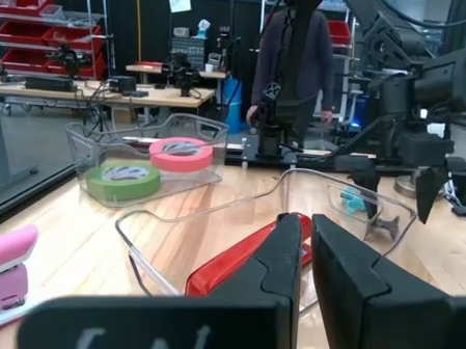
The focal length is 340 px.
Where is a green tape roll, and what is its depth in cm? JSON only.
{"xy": [120, 181], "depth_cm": 54.6}
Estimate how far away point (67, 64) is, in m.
2.36
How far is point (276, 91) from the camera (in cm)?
70.3
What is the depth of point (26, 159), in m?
2.93
